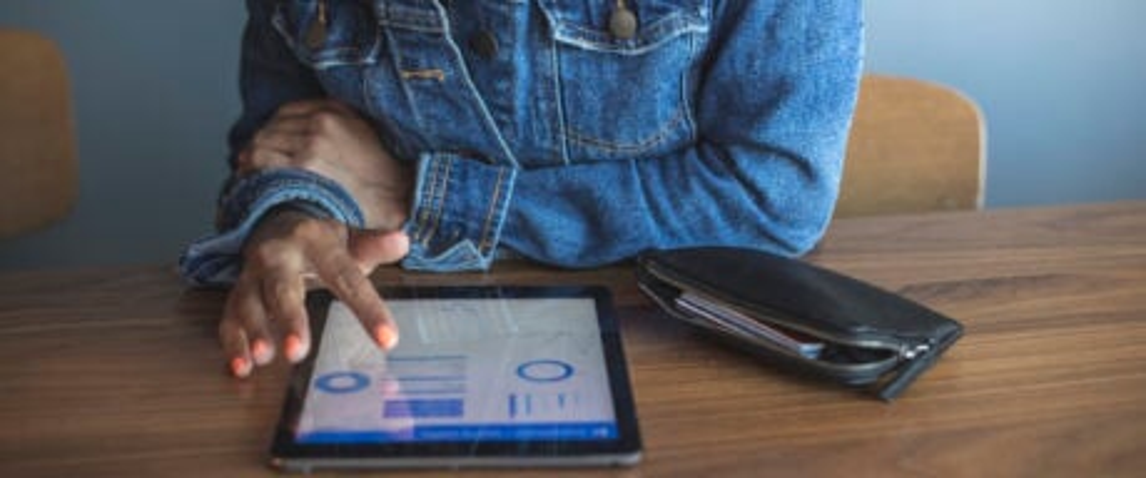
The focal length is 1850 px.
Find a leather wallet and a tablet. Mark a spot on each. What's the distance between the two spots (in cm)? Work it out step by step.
Leather wallet: at (800, 314), depth ~ 125.5 cm
Tablet: at (464, 384), depth ~ 123.2 cm
Difference in the image plane ~ 23.1 cm
Depth difference = 125.5 - 123.2 = 2.3 cm
Distance = sqrt(difference in the image plane**2 + depth difference**2) = sqrt(23.1**2 + 2.3**2) = 23.2 cm
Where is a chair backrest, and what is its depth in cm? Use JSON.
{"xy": [913, 150], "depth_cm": 191.0}
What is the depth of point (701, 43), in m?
1.437
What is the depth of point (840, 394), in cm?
124.3
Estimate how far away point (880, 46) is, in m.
2.236
